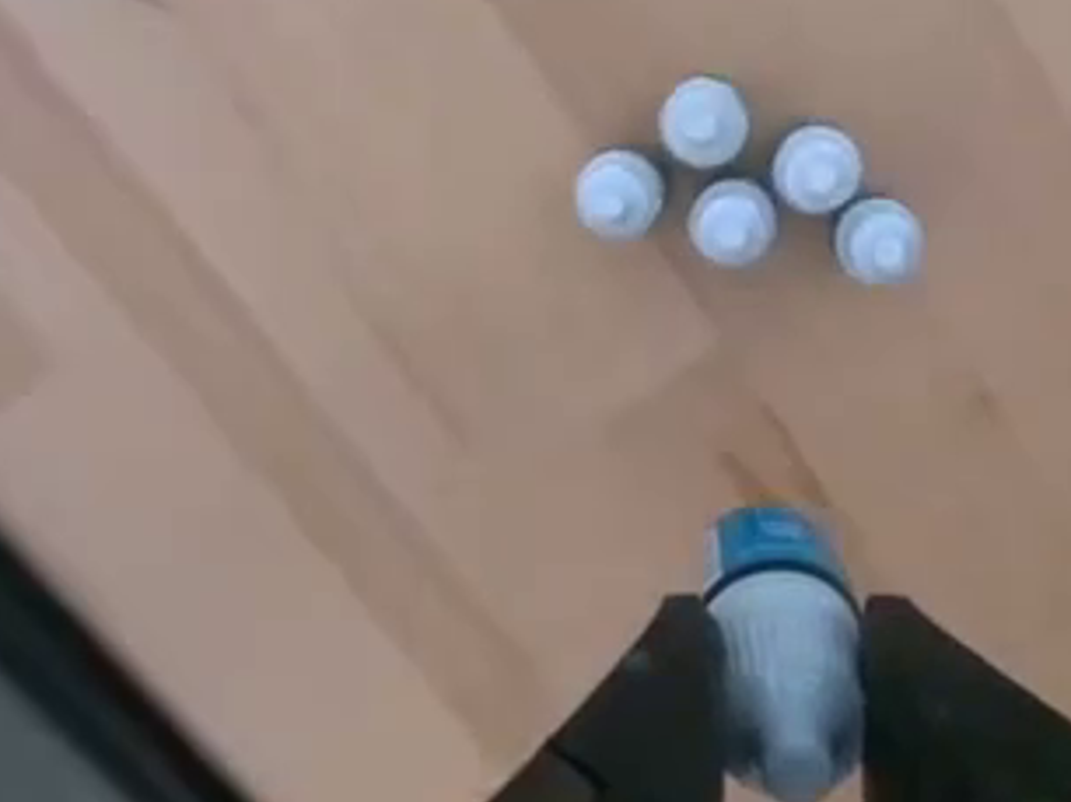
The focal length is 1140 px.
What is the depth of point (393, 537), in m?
0.294
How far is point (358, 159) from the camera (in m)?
0.263
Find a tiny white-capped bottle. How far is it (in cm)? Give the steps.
Location: (817, 155)
Endpoints: (785, 201), (850, 136)
Size in the image = √((850 - 785)² + (201 - 136)²) = 92 px
True size ≈ 1.8 cm
Depth = focal length · true size / size in the image = 1140 · 1.8 / 92 = 22.3 cm
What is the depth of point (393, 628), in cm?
30.2
